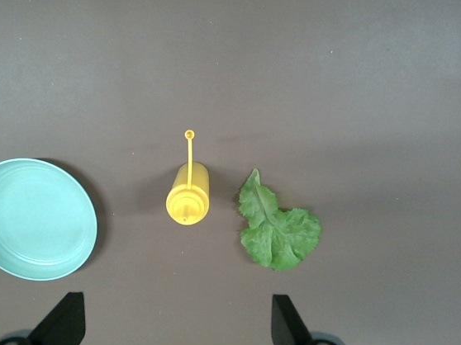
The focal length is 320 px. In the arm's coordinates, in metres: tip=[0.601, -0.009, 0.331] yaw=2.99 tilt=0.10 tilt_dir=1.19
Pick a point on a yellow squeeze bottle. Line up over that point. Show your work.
Yellow squeeze bottle: pixel (187, 196)
Going straight down, the gripper lands at: (193, 205)
Offset right in the picture ≈ -0.008 m
Offset up in the picture ≈ 0.010 m
Picture right, in the arm's axes = (cos(yaw), sin(yaw)) = (cos(2.99), sin(2.99)) = (-0.989, 0.151)
Picture up, in the arm's axes = (-sin(yaw), cos(yaw)) = (-0.151, -0.989)
Move = offset right × picture right + offset up × picture up = -0.008 × (-0.989, 0.151) + 0.010 × (-0.151, -0.989) = (0.006, -0.011) m
Goal = tip + move = (0.601, -0.009) + (0.006, -0.011) = (0.607, -0.020) m
Distance to move = √(0.006² + (-0.011)²) = 0.013 m
Lined up already (within 0.02 m)? 0.013 < 0.02, so yes
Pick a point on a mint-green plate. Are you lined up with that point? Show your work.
Mint-green plate: pixel (33, 219)
Going straight down, the gripper lands at: (193, 205)
Offset right in the picture ≈ -0.260 m
Offset up in the picture ≈ -0.063 m
Picture right, in the arm's axes = (cos(yaw), sin(yaw)) = (cos(2.99), sin(2.99)) = (-0.989, 0.151)
Picture up, in the arm's axes = (-sin(yaw), cos(yaw)) = (-0.151, -0.989)
Move = offset right × picture right + offset up × picture up = -0.260 × (-0.989, 0.151) + (-0.063) × (-0.151, -0.989) = (0.267, 0.023) m
Goal = tip + move = (0.601, -0.009) + (0.267, 0.023) = (0.868, 0.014) m
Distance to move = √(0.267² + 0.023²) = 0.268 m
Lined up (within 0.02 m)? 0.268 ≥ 0.02, so no
